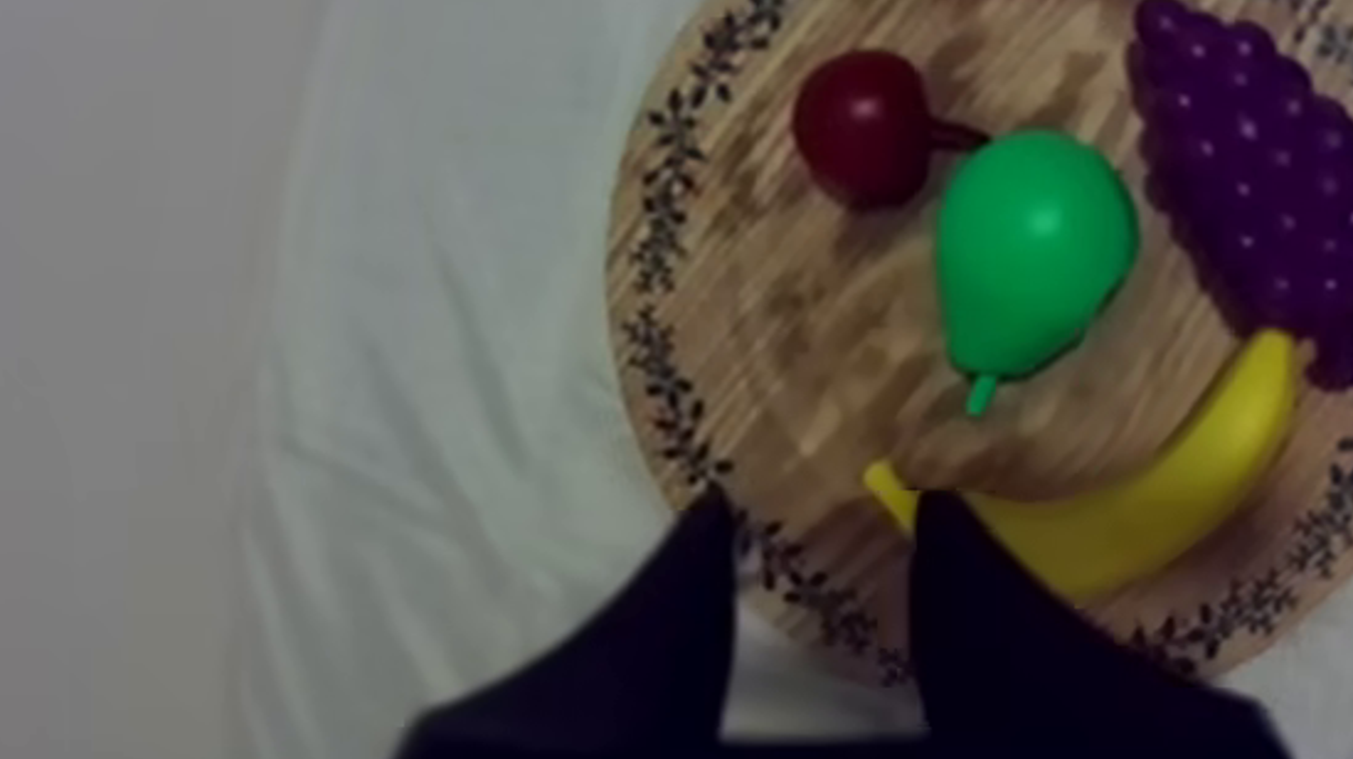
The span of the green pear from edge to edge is 0.071 m.
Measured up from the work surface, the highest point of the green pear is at 0.062 m.
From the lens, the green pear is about 0.276 m away.
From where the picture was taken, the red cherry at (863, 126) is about 0.313 m away.
